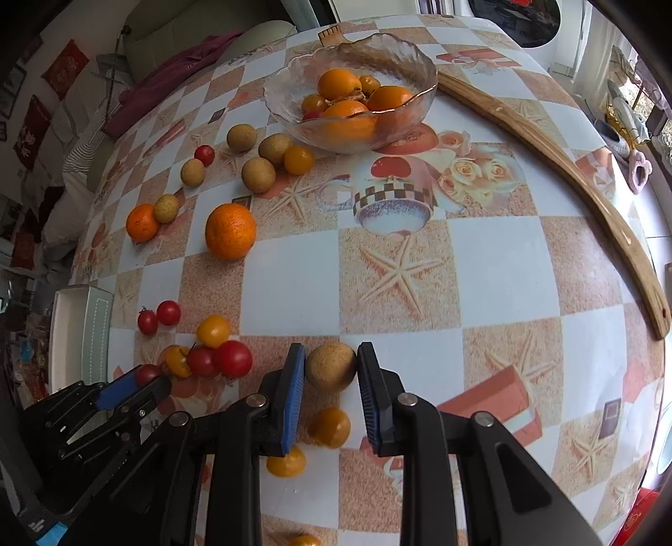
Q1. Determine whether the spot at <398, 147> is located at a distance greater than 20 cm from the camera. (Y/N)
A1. N

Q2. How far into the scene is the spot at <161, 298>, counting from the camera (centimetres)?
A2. The camera is 18.7 cm from the spot at <161, 298>.

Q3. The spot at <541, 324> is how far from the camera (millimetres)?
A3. Estimated at 106 mm.

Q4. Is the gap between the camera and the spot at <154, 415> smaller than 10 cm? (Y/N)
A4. N

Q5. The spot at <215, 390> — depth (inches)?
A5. Approximately 5.9 in.

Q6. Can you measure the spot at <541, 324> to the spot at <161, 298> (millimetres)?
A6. Around 273 mm, point to point.

